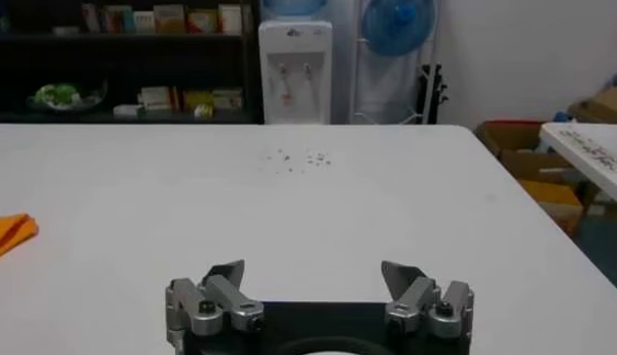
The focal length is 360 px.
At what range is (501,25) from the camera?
5.833ft

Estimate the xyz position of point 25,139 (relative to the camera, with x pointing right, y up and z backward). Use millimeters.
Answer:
(-555, 74, -680)

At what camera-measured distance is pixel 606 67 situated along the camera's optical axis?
1858 millimetres

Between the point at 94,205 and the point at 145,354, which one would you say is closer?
the point at 145,354

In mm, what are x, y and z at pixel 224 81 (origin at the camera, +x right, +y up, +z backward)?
(-454, 512, -1911)

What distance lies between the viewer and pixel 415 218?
1.465ft

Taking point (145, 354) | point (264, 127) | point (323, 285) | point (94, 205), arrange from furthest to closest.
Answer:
point (264, 127), point (94, 205), point (323, 285), point (145, 354)

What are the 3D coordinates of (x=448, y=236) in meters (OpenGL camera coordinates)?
(0.161, -0.067, -0.416)

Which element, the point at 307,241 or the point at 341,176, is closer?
the point at 307,241

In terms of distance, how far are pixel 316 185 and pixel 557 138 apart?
0.373 meters

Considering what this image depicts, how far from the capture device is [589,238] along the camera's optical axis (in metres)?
1.669

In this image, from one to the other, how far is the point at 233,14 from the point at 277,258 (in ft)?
4.656

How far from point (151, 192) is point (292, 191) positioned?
0.201 metres

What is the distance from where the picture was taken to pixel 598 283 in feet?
1.148

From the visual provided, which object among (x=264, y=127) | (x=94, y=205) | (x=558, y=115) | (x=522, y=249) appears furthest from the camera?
(x=558, y=115)

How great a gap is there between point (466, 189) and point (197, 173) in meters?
0.395

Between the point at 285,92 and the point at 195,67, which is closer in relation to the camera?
the point at 285,92

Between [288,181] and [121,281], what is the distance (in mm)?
257

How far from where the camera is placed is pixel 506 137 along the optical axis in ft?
6.373

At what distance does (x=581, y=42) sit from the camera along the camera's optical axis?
1805 mm

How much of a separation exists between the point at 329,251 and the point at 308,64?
1.253 metres

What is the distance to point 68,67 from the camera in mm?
1888

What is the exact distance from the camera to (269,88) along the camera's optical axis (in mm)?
1572
